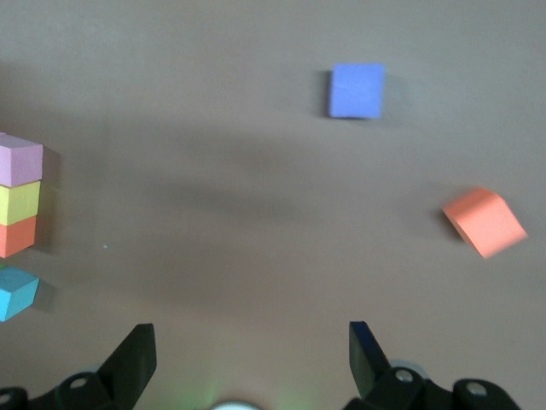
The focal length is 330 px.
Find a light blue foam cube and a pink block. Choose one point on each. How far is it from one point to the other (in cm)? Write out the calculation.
Light blue foam cube: at (357, 84), depth ~ 38.6 cm
Pink block: at (480, 215), depth ~ 41.2 cm
Difference across the image ~ 22.4 cm
Depth difference = 41.2 - 38.6 = 2.6 cm
Distance = sqrt(difference across the image**2 + depth difference**2) = sqrt(22.4**2 + 2.6**2) = 22.6 cm
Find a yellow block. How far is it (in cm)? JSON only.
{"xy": [20, 200], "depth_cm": 51.9}
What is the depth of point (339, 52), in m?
0.433
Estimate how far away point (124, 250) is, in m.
0.560
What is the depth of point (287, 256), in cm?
52.3
